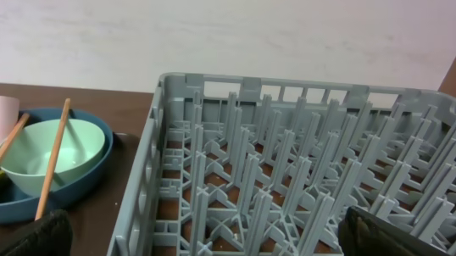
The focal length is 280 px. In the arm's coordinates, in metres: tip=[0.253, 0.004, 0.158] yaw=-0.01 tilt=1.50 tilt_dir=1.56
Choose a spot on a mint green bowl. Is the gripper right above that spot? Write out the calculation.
Mint green bowl: pixel (25, 162)
Where the gripper would land: below the image
Offset right in the image ≈ -0.218 m
Offset up in the image ≈ 0.218 m
Image right, in the arm's axes = (cos(yaw), sin(yaw)) = (cos(-0.01), sin(-0.01)) = (1.000, -0.010)
Image up, in the arm's axes = (-sin(yaw), cos(yaw)) = (0.010, 1.000)
Move = offset right × image right + offset up × image up = -0.218 × (1.000, -0.010) + 0.218 × (0.010, 1.000) = (-0.216, 0.220) m
Goal = tip + move = (0.253, 0.004) + (-0.216, 0.220) = (0.037, 0.224) m
Distance to move = √((-0.216)² + 0.220²) = 0.308 m
Lined up (within 0.02 m)? 0.308 ≥ 0.02, so no
